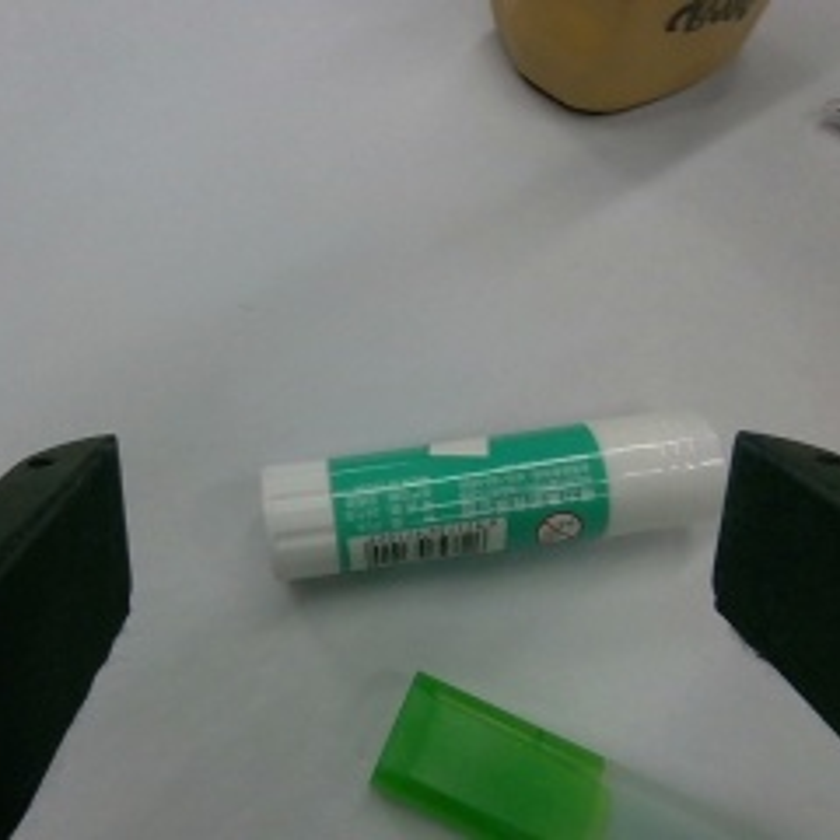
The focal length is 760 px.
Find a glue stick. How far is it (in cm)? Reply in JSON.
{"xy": [474, 498], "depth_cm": 15.5}
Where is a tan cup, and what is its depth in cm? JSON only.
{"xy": [607, 54], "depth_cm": 21.5}
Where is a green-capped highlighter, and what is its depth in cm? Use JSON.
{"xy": [474, 764], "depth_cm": 14.2}
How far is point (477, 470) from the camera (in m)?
0.157
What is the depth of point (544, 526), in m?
0.158
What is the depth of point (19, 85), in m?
0.248
